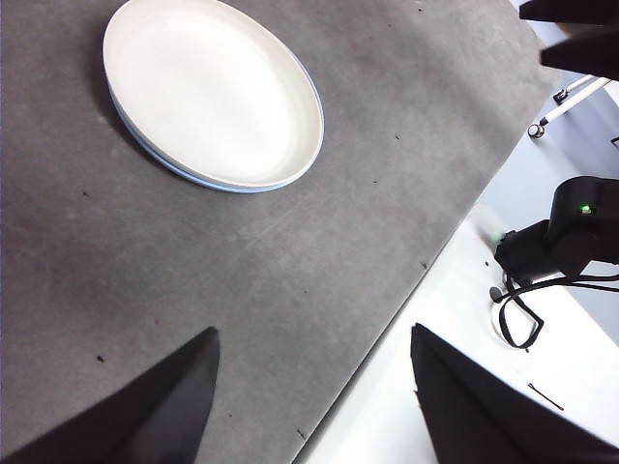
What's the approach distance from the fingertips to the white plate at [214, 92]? About 334 mm along the axis.
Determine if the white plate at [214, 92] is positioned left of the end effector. yes
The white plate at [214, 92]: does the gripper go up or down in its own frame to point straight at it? Move up.
